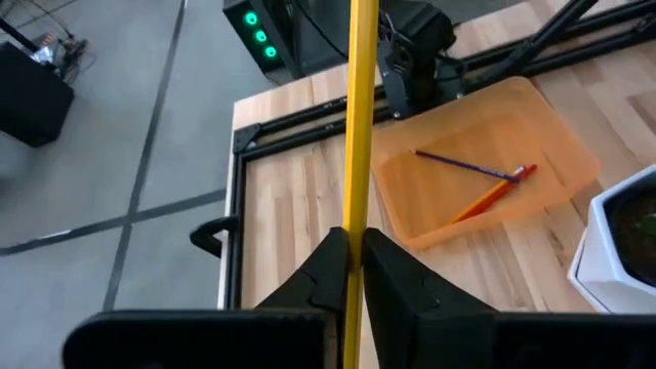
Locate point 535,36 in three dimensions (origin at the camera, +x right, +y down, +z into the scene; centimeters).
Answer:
(30.8, -22.7, 49.3)

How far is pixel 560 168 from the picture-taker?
1.497 ft

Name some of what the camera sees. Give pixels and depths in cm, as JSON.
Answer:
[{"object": "yellow pencil", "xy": [358, 123], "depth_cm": 9.6}, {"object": "orange tray", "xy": [554, 134], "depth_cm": 45.4}]

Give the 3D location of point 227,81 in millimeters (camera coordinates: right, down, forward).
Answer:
(-754, -775, 2417)

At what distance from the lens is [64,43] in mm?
3650

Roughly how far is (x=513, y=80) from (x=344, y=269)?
52.0 centimetres

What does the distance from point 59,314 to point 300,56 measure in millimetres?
2021

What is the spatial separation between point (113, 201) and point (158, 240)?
0.60 metres

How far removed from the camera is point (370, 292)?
90 millimetres

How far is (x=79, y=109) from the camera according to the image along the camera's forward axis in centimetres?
299.5

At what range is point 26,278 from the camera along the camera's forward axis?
2107mm

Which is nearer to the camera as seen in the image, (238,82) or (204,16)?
(238,82)

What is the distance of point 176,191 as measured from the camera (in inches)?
79.60

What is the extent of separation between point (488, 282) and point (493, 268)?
0.02m

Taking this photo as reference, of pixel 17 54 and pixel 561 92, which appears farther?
pixel 17 54

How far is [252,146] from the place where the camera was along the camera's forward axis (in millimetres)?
672

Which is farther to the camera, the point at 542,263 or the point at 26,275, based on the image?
the point at 26,275

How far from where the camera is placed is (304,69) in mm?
1927
